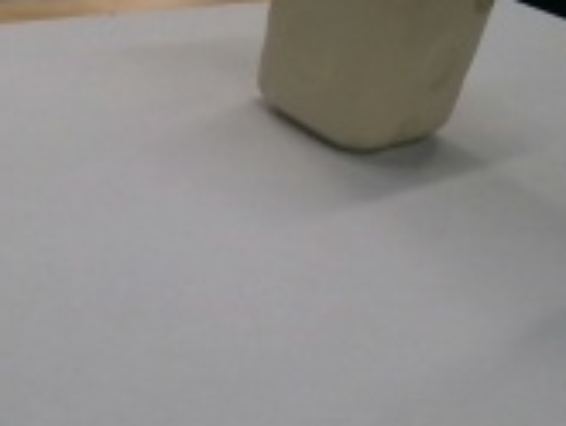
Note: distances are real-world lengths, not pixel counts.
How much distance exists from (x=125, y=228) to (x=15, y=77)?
14.1 cm

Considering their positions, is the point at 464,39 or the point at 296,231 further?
the point at 464,39

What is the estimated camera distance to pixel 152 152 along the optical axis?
0.324 meters

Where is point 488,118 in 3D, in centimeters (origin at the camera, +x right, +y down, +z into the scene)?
(11.5, -5.3, 44.2)

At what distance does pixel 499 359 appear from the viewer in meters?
0.253

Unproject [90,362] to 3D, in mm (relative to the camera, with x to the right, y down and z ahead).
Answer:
(-55, 43, 208)

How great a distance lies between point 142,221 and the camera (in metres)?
0.276

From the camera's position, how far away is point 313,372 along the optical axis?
226mm

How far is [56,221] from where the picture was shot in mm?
264

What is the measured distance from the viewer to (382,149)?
36.8 centimetres

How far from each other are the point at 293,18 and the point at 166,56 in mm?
102

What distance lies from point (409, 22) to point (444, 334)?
0.138m

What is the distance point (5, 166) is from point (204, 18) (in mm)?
246

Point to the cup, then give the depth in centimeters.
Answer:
(385, 8), 32.3 centimeters

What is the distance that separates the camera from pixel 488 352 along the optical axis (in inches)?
10.04

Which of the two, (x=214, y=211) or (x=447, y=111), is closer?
(x=214, y=211)

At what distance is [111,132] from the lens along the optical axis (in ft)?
1.094

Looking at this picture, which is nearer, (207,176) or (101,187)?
(101,187)
